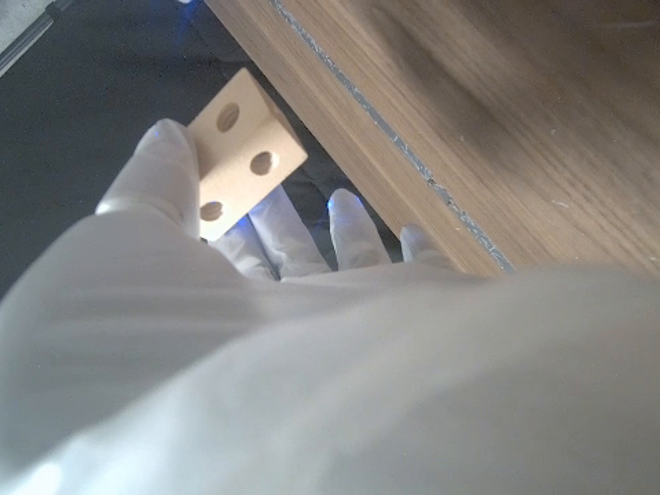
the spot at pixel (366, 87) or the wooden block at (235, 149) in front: the wooden block at (235, 149)
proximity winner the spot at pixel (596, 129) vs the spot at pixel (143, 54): the spot at pixel (596, 129)
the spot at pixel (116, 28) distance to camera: 647 mm
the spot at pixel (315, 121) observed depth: 483 mm
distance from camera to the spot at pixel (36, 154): 636 mm
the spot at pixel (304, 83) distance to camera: 402 mm
